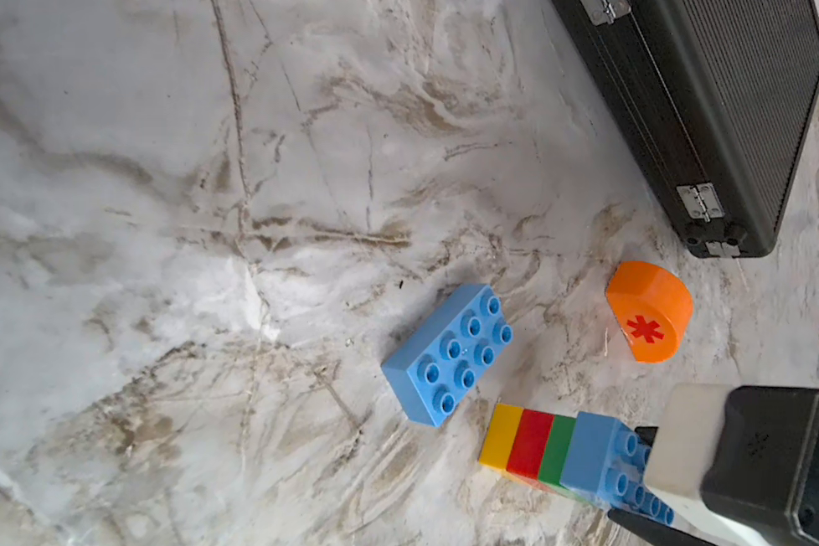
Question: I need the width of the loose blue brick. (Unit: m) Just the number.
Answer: 0.035

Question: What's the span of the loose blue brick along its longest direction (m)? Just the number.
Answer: 0.066

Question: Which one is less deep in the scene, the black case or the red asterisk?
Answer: black case

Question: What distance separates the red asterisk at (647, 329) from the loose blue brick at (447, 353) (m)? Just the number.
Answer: 0.188

